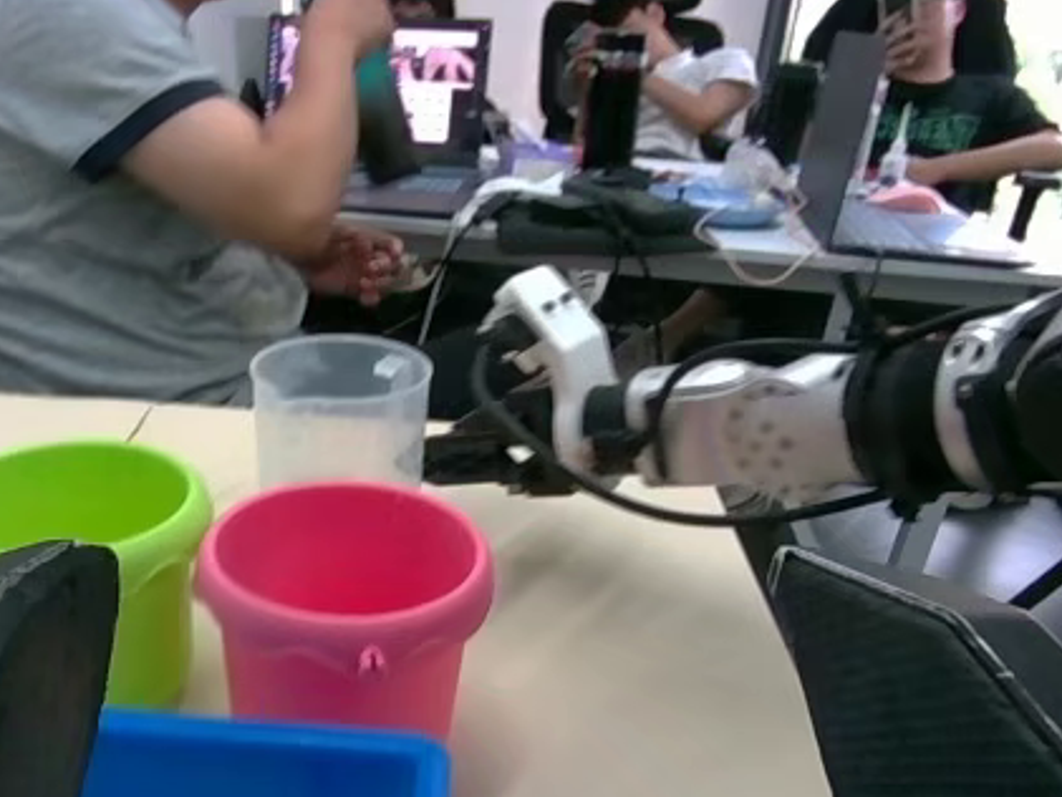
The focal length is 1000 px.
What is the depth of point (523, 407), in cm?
53.0
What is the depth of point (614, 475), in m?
0.518
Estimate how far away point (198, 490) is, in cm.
42.8
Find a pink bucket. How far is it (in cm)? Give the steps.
Pixel: (379, 641)
Edge pixels: (197, 588), (485, 619)
Size in the image = sqrt((485 - 197)^2 + (619 - 588)^2) = 290 px
True size: about 10.9 cm
Distance from the camera = focal length * true size / size in the image = 1000 * 10.9 / 290 = 37.6 cm
